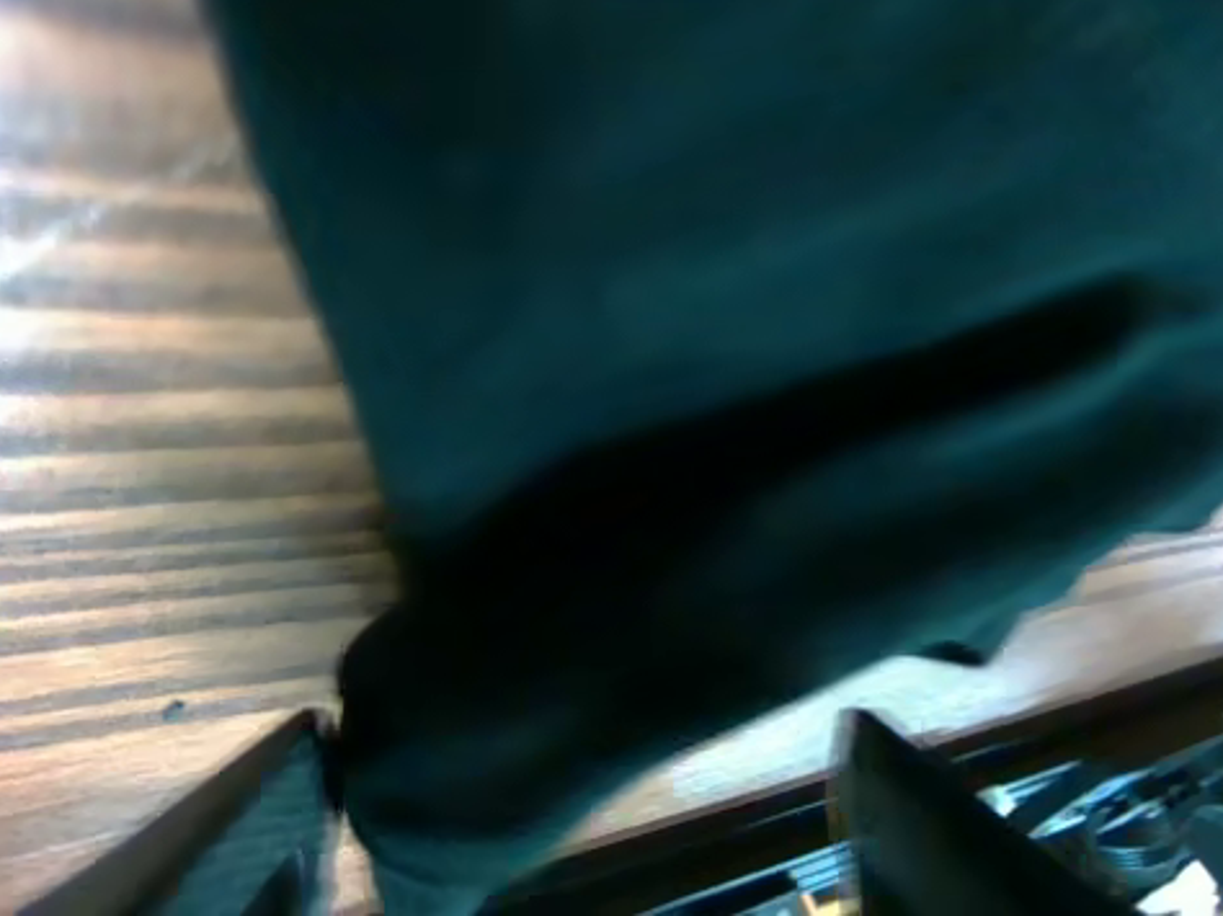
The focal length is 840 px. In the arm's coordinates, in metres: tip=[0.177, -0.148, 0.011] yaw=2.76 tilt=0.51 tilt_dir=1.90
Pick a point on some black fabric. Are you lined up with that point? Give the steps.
Black fabric: pixel (852, 292)
Where the gripper would land: (552, 662)
Gap right in the picture ≈ 0.042 m
Gap up in the picture ≈ 0.036 m
Picture right, in the arm's axes = (cos(yaw), sin(yaw)) = (cos(2.76), sin(2.76)) = (-0.928, 0.372)
Picture up, in the arm's axes = (-sin(yaw), cos(yaw)) = (-0.372, -0.928)
Move = gap right × picture right + gap up × picture up = 0.042 × (-0.928, 0.372) + 0.036 × (-0.372, -0.928) = (-0.052, -0.018) m
Goal = tip + move = (0.177, -0.148) + (-0.052, -0.018) = (0.125, -0.166) m
Length of the move = √((-0.052)² + (-0.018)²) = 0.055 m
Lined up (within 0.02 m)? 0.055 ≥ 0.02, so no
